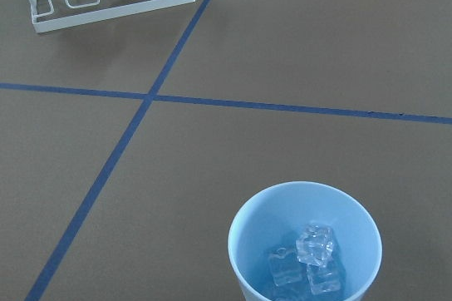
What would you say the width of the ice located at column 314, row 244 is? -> about 2.3cm
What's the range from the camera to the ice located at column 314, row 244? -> about 22.8cm
